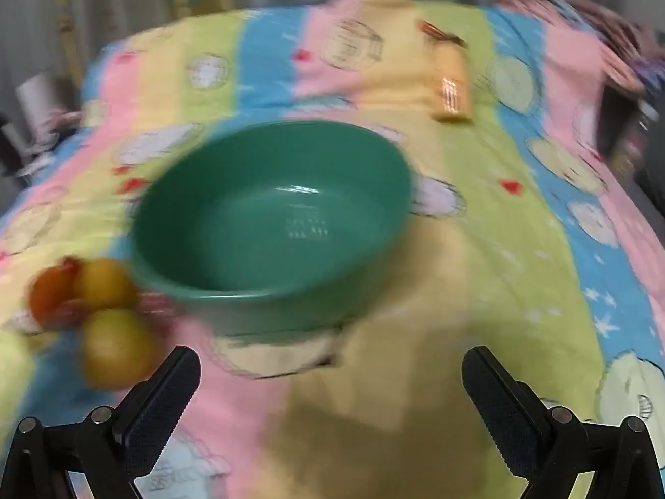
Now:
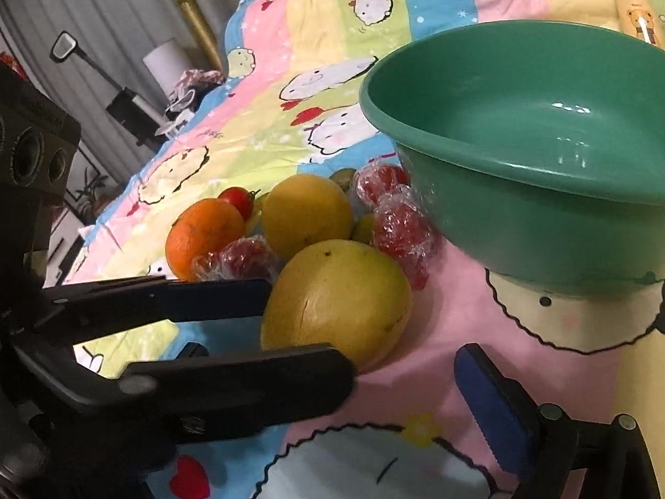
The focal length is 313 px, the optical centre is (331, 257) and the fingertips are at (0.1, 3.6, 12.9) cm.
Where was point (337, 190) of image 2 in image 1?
[125, 273]
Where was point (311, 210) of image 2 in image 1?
[107, 285]
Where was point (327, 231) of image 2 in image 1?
[115, 299]
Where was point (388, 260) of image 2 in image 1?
[135, 321]
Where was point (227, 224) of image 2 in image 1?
[61, 288]
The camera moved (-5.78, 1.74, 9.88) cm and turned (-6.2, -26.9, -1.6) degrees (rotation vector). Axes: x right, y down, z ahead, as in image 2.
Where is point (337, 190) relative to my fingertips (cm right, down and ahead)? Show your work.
Match in image 1: (125, 273)
Lens distortion: significant, but it mostly cancels in the depth
Without the rotation = (125, 273) rotated by (6.2, 26.9, 1.6) degrees = (296, 236)
Shift in y = 236 - 190 = 46 px
Pixels from centre = 236 - 257 = -21 px
Depth = (focal length * move down - pixels from centre * move ahead) / shift = (313 * 1.74 - (-21) * 9.88) / 46 = (544.62 - (-207.48)) / 46 = 752.1 / 46 = 16.4 cm
Right of the camera = (x - centre x) * depth / focal length = (337 - 331) * 16.4 / 313 = 0.3 cm
Down from the camera = (y - centre y) * depth / focal length = (190 - 257) * 16.4 / 313 = -3.5 cm
From the fingertips = (right, down, depth) - fingertips = (0.3, -3.5, 16.4) - (0.1, 3.6, 12.9) = (0.2, -7.1, 3.5) cm
Is that point where the fingertips would close? no
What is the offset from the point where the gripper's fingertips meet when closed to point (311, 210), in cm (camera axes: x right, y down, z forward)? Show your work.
Match in image 1: (107, 285)
Lens distortion: too large to triangulate
Depth by eye: about 15.9 cm
Right of the camera = (x - centre x) * depth / focal length = (311 - 331) * 15.9 / 313 = -1.0 cm
Down from the camera = (y - centre y) * depth / focal length = (210 - 257) * 15.9 / 313 = -2.4 cm
From the fingertips = (right, down, depth) - fingertips = (-1.0, -2.4, 15.9) - (0.1, 3.6, 12.9) = (-1.1, -6.0, 3.0) cm
Is that point where the fingertips would close? no
